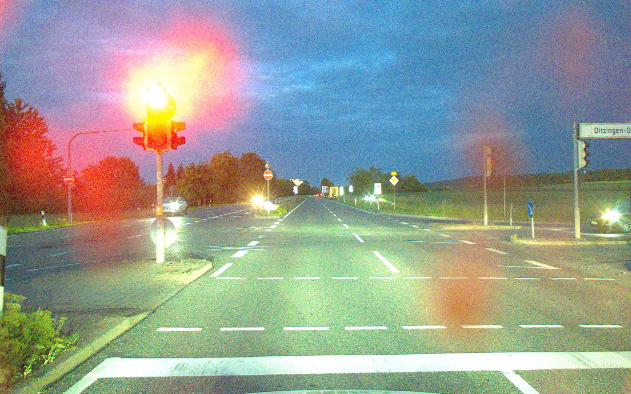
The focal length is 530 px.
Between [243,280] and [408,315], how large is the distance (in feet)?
11.9

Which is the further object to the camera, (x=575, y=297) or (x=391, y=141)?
(x=391, y=141)

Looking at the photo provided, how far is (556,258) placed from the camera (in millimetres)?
13589

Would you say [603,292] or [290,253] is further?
[290,253]

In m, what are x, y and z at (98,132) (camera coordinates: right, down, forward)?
(-14.60, -3.84, 34.90)

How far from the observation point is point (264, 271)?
10.7 m

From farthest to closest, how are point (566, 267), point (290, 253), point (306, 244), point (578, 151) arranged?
1. point (578, 151)
2. point (306, 244)
3. point (290, 253)
4. point (566, 267)

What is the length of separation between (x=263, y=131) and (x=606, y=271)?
26.3 meters

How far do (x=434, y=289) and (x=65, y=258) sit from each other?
9662mm

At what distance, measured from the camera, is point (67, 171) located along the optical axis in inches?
1543

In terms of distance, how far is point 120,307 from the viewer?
7.02 m

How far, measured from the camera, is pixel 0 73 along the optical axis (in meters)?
38.0

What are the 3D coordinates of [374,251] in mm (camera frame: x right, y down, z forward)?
(1452, 1505, 14432)

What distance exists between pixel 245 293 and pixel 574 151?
549 inches

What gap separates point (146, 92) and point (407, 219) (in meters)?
25.5

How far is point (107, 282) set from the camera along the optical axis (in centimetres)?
899

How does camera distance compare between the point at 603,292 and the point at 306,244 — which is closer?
the point at 603,292

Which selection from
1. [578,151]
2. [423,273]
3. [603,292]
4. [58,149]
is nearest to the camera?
[603,292]

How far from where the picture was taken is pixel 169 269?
32.7 ft

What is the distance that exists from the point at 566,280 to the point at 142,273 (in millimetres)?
7861

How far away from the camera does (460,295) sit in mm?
8110

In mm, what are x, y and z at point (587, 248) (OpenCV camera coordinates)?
(7924, 1557, 15777)

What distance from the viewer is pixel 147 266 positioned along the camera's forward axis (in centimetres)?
1031
